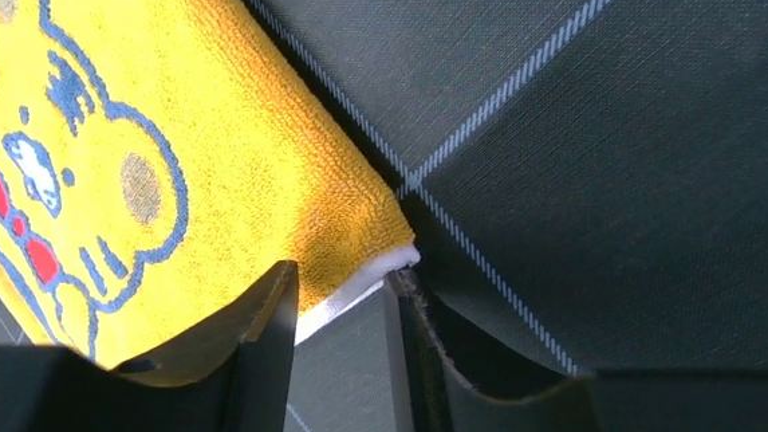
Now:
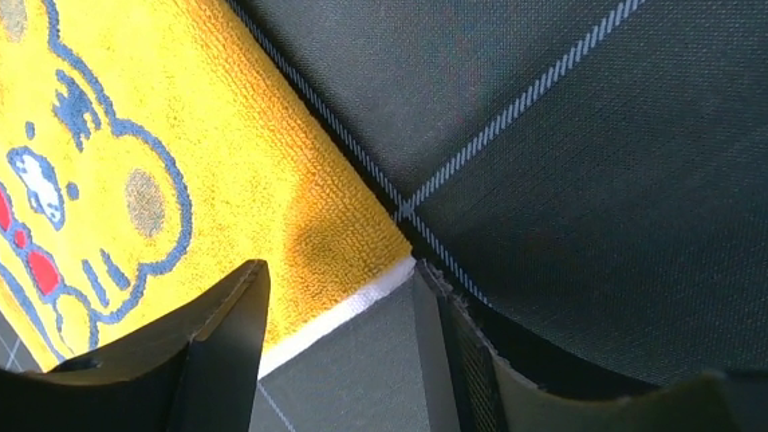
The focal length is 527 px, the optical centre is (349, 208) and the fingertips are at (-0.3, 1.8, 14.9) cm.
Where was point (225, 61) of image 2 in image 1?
[220, 37]
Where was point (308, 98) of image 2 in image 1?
[308, 66]
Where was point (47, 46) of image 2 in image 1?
[38, 26]
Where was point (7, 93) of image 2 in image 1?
[0, 76]
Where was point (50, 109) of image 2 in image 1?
[43, 92]
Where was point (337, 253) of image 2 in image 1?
[342, 235]
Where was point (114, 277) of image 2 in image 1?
[112, 265]
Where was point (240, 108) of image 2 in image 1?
[237, 87]
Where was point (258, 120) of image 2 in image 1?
[255, 99]
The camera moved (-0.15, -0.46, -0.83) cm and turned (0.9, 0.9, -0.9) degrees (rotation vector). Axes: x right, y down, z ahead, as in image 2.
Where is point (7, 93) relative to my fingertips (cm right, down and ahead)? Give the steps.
Same point in image 1: (0, 76)
Lens distortion: small
Corrected for the turn = (0, 76) rotated by (-0.9, -0.9, 0.9) degrees = (-9, 78)
Disparity in x = -9 − 7 = -16 px
Pixels from centre = -9 − 349 = -358 px
Depth = (focal length × move right − pixels from centre × move ahead) / disparity = (527 × (-0.15) − (-358) × (-0.83)) / (-16) = (-79.05 − 297.14) / (-16) = -376.19 / (-16) = 23.5 cm
Right of the camera ≈ -15.5 cm
Down from the camera ≈ -5.2 cm
From the fingertips = (right, down, depth) − fingertips = (-15.5, -5.2, 23.5) − (-0.3, 1.8, 14.9) = (-15.2, -7.0, 8.6) cm
Between the fingers? no
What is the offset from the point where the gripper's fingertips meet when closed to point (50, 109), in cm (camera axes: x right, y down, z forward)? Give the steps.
Same point in image 1: (43, 92)
Lens distortion: small
Corrected for the turn = (43, 92) rotated by (-0.9, -0.9, 0.9) degrees = (35, 95)
Disparity in x = 35 − 50 = -15 px
Pixels from centre = 35 − 349 = -314 px
Depth = (focal length × move right − pixels from centre × move ahead) / disparity = (527 × (-0.15) − (-314) × (-0.83)) / (-15) = (-79.05 − 260.62) / (-15) = -339.67 / (-15) = 22.6 cm
Right of the camera = (x − centre x) × depth / focal length = (50 − 349) × 22.6 / 527 = -12.8 cm
Down from the camera = (y − centre y) × depth / focal length = (109 − 208) × 22.6 / 527 = -4.2 cm
From the fingertips = (right, down, depth) − fingertips = (-12.8, -4.2, 22.6) − (-0.3, 1.8, 14.9) = (-12.5, -6.0, 7.7) cm
Between the fingers? no
